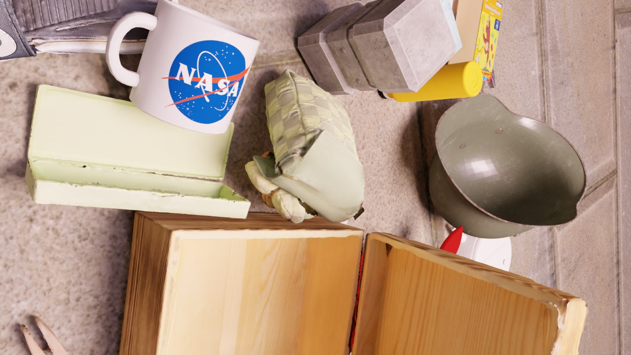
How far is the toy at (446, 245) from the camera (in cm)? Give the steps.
Edges: (350, 333), (462, 228)
Real size ≈ 21.3 cm
Size in pixels = √((462 - 350)² + (333 - 228)²) = 154 px
Focal length ≈ 450 px
Distance = focal length × real size / size in pixels = 450 × 21.3 / 154 = 62.2 cm
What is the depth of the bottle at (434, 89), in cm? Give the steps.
Edges: (378, 93), (482, 77)
Real size ≈ 14.1 cm
Size in pixels = √((482 - 378)² + (93 - 77)²) = 105 px
Distance = focal length × real size / size in pixels = 450 × 14.1 / 105 = 60.4 cm
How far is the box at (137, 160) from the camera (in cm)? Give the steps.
Edges: (26, 185), (250, 202)
Real size ≈ 20.3 cm
Size in pixels = √((250 - 26)² + (202 - 185)²) = 225 px
Distance = focal length × real size / size in pixels = 450 × 20.3 / 225 = 40.6 cm
